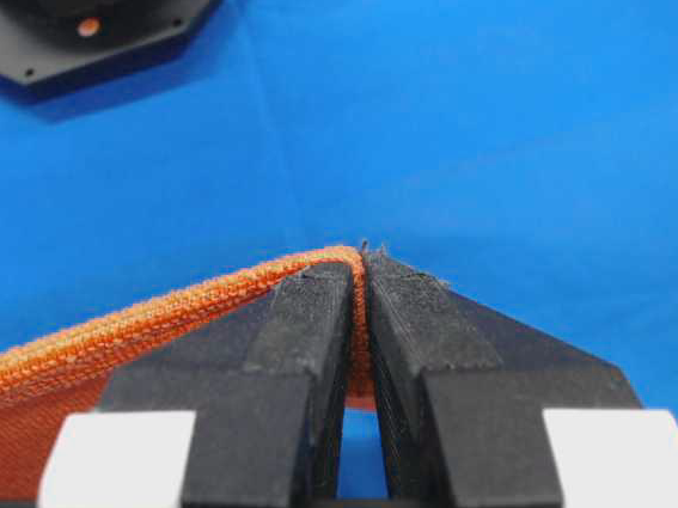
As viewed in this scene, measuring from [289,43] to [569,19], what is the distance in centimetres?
13.8

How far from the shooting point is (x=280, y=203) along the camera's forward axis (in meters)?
0.345

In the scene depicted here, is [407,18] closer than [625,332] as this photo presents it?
No

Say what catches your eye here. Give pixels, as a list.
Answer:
- towel [141,331]

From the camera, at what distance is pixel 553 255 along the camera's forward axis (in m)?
0.314

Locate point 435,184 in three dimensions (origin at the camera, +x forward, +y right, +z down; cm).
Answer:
(33.7, 4.3, -3.1)

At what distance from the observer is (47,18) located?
15.89 inches

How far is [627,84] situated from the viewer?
344 mm

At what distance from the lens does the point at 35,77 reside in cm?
38.6

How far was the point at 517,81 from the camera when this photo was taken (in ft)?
1.161

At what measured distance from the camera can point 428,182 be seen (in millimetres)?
338

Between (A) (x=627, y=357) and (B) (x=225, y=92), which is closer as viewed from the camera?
(A) (x=627, y=357)

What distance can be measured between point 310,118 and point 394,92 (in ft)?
0.137

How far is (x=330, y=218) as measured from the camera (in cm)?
33.8

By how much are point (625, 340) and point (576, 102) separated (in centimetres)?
11.4

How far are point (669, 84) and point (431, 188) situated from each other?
117 mm

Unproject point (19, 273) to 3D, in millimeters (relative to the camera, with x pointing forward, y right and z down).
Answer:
(350, -148, 9)
